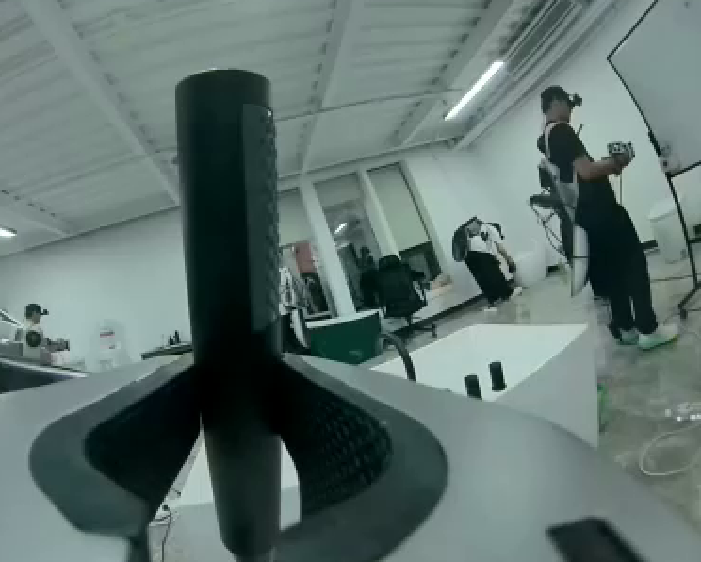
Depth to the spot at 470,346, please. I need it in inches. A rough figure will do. 60 in
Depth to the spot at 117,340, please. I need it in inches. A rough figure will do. 111 in
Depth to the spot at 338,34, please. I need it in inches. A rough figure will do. 64 in
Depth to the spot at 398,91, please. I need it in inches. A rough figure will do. 116 in
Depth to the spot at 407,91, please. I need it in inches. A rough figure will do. 119 in
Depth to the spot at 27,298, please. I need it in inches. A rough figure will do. 95 in
